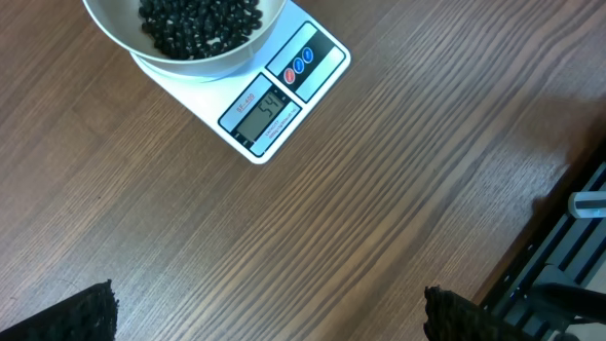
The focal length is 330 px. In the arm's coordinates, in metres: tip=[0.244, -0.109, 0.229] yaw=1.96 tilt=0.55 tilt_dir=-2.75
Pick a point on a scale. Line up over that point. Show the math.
Scale: at (253, 104)
Spot straight below the gripper: (278, 242)
Offset right in the picture ≈ -0.025 m
Offset up in the picture ≈ 0.136 m
Picture right, in the arm's axes = (cos(yaw), sin(yaw)) = (cos(1.96), sin(1.96)) = (-0.379, 0.925)
Picture up, in the arm's axes = (-sin(yaw), cos(yaw)) = (-0.925, -0.379)
Move = offset right * picture right + offset up * picture up = -0.025 * (-0.379, 0.925) + 0.136 * (-0.925, -0.379) = (-0.116, -0.075) m
New position = tip + move = (0.244, -0.109) + (-0.116, -0.075) = (0.128, -0.184) m
Length of the move = sqrt((-0.116)^2 + (-0.075)^2) = 0.138 m
Lined up to begin with (within 0.02 m)? 0.138 >= 0.02, so no
